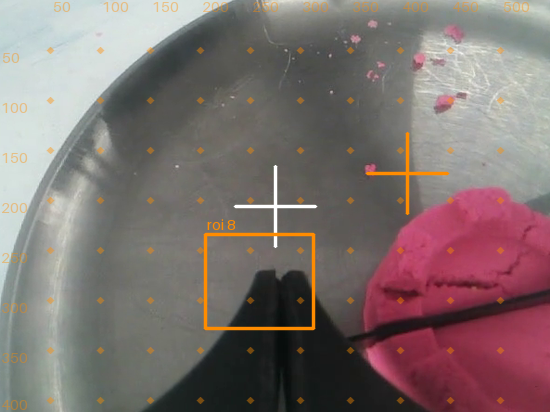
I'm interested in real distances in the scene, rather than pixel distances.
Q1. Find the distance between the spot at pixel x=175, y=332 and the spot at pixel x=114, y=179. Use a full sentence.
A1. The distance of the spot at pixel x=175, y=332 from the spot at pixel x=114, y=179 is about 0.062 meters.

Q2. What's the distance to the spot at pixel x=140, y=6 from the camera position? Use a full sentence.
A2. From where the picture was taken, the spot at pixel x=140, y=6 is about 0.216 meters away.

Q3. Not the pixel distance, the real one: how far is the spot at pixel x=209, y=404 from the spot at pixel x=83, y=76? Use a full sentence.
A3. The estimated distance from the spot at pixel x=83, y=76 to the spot at pixel x=209, y=404 is 0.171 meters.

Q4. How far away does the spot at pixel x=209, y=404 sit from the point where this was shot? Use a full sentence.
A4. The spot at pixel x=209, y=404 is at a depth of 0.065 meters.

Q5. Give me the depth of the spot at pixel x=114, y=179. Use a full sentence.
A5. The camera depth at the spot at pixel x=114, y=179 is 0.166 meters.

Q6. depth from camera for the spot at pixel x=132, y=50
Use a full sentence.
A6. The z-distance from the camera to the spot at pixel x=132, y=50 is 0.202 meters.

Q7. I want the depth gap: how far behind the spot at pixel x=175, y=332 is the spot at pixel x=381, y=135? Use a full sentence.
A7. The depth of the spot at pixel x=381, y=135 exceeds that of the spot at pixel x=175, y=332 by 0.026 meters.

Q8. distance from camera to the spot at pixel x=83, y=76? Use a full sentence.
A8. The distance from the camera to the spot at pixel x=83, y=76 is 0.196 meters.

